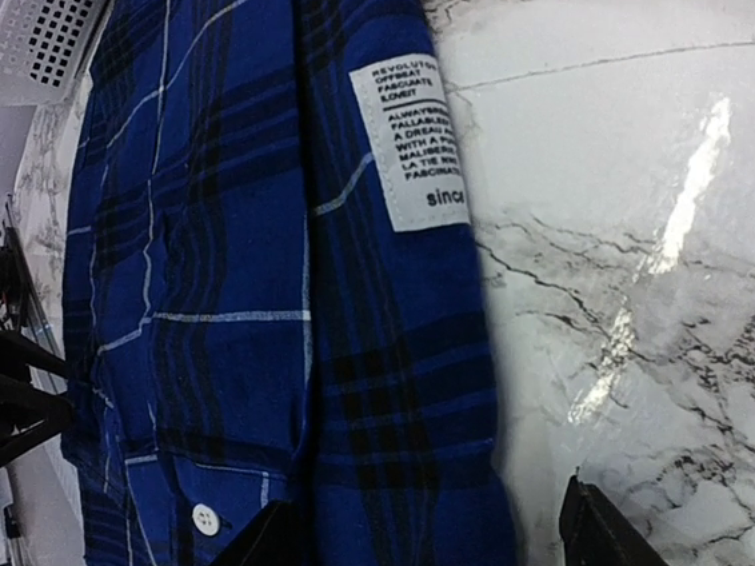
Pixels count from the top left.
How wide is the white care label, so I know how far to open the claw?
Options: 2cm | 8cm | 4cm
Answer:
2cm
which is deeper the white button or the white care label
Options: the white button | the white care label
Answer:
the white button
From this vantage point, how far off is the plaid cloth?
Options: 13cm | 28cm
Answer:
13cm
